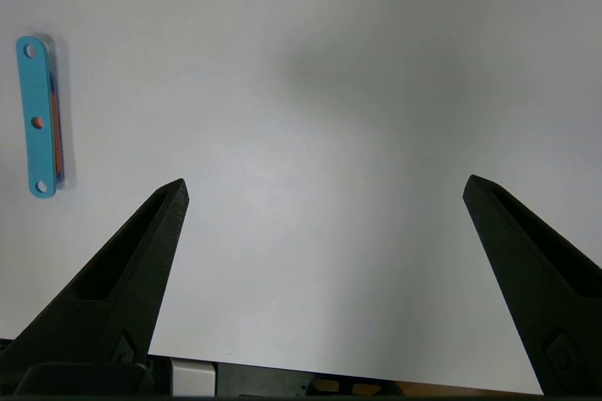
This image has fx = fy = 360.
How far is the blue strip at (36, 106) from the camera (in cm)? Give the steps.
Real size ≈ 11.6 cm
Opposite edges: (30, 37), (45, 198)
Size in pixels = √((45 − 30)² + (198 − 37)²) = 162 px
Distance = focal length × real size / size in pixels = 360 × 11.6 / 162 = 25.8 cm
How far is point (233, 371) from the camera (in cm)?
40.2
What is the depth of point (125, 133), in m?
0.280
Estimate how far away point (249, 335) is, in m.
0.331
